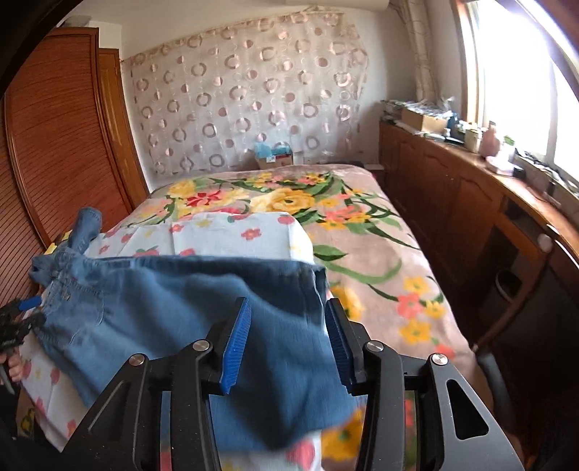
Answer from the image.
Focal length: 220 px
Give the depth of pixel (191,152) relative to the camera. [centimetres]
~192.7 centimetres
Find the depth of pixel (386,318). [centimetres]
~50.5 centimetres
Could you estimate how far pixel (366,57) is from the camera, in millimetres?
~1376 millimetres
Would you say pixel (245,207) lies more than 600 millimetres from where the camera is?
yes
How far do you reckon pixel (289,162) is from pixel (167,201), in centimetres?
~103.5 centimetres
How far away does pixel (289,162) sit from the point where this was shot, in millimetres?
~1803 millimetres
